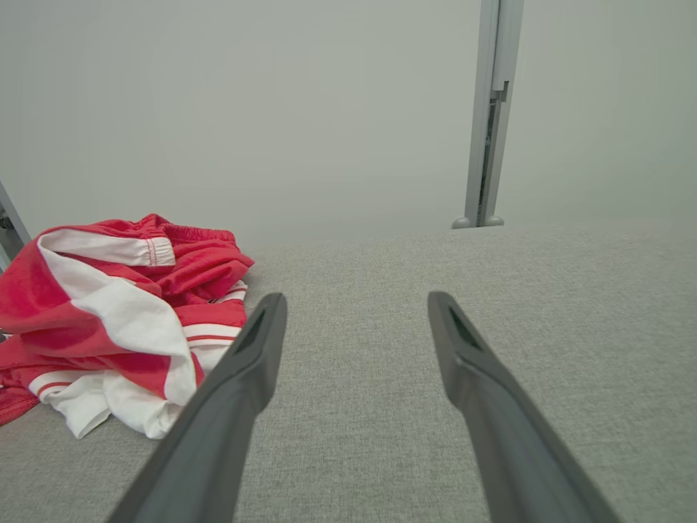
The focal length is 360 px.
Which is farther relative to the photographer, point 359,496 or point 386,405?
point 386,405

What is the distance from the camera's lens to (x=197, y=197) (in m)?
0.78

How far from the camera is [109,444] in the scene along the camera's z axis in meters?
0.21

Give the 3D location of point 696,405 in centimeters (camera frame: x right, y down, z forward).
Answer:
(20.0, 8.3, 18.3)

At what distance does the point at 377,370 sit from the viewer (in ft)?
0.77

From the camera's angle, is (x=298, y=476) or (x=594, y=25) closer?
(x=298, y=476)

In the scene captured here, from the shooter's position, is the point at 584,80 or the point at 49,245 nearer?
the point at 49,245

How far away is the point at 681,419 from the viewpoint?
178 mm

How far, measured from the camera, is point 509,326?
0.26m

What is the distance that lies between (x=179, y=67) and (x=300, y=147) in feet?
0.83

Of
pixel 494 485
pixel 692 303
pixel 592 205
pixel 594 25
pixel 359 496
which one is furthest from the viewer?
pixel 592 205

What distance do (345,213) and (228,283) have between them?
504 mm

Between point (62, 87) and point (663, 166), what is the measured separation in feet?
4.00

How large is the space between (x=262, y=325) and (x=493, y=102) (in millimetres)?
746

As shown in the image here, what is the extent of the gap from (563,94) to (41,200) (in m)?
1.10

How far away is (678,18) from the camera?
0.59 meters

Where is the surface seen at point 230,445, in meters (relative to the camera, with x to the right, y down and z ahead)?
(-0.023, 0.036, 0.068)

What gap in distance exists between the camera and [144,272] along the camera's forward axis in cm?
28.0

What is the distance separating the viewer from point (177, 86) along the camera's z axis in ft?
2.21

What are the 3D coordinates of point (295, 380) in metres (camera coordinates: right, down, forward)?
(-0.036, 0.080, 0.236)

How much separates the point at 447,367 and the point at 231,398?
0.05m

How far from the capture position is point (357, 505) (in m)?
0.17

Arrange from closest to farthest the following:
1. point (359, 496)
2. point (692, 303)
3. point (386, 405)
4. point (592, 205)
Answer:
point (359, 496) < point (386, 405) < point (692, 303) < point (592, 205)
